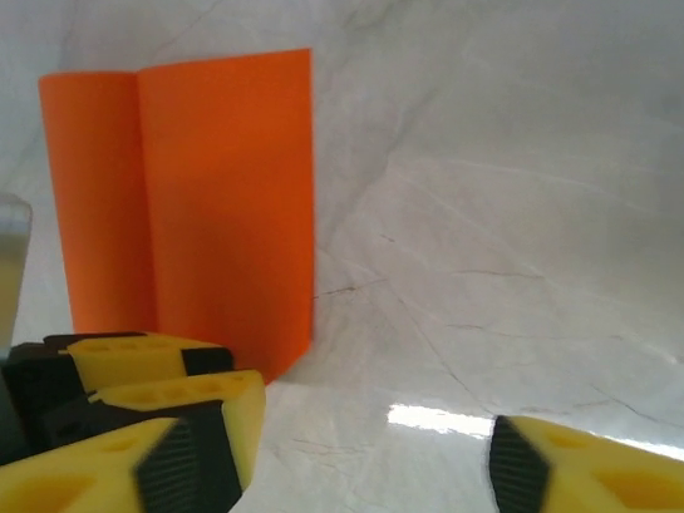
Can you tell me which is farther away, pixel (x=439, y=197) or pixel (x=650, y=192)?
Pixel (x=439, y=197).
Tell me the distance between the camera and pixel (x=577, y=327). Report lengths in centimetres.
13.0 centimetres.
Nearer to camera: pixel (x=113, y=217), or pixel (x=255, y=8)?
Pixel (x=255, y=8).
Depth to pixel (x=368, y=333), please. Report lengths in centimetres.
16.9 centimetres.
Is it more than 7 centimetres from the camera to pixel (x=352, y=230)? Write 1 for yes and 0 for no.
1
